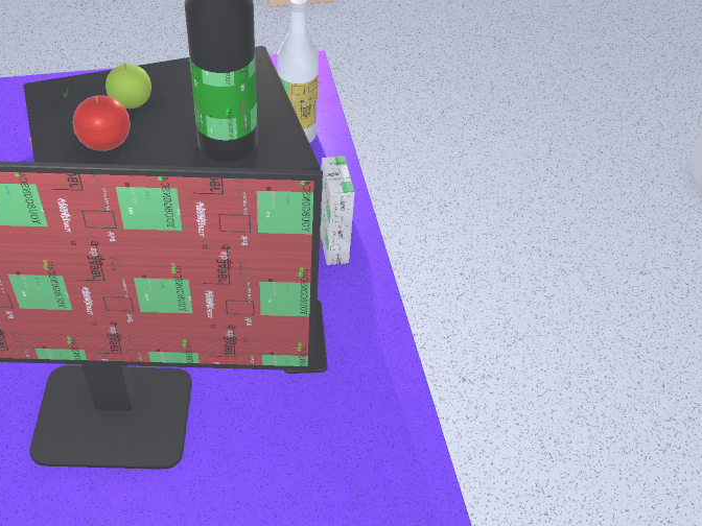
[request] How far does the camera sit from the bottle near (300,68)? No need to be exact.
[reply] It's 158 cm away.
[request] Which one's nearer, the box near (336,210) or the monitor near (87,283)?
[reply] The monitor is closest.
[request] What's the distance from my viewpoint to the surface at (56,388)? No need to be exact.
[reply] 131 cm, roughly.
